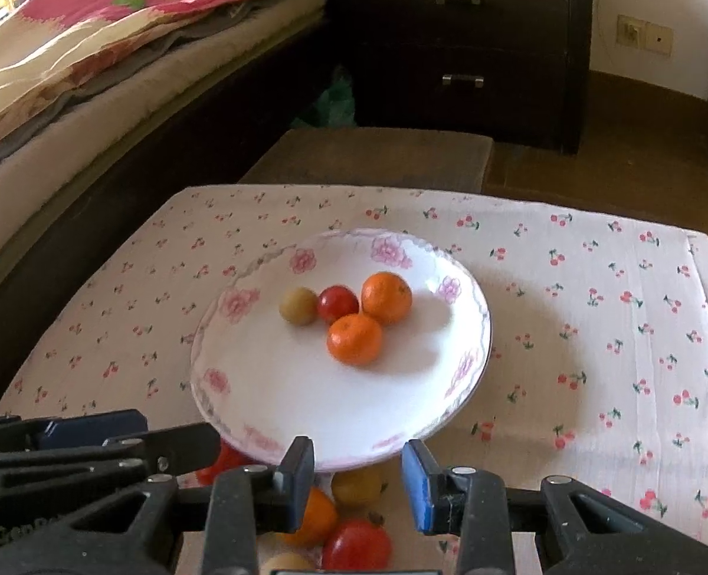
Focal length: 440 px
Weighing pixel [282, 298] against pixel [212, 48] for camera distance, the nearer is pixel [282, 298].
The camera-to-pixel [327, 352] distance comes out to 0.283 m.
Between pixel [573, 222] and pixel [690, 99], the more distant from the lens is pixel [690, 99].
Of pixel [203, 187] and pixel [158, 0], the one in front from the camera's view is pixel [203, 187].
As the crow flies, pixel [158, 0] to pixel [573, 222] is 0.810 m.
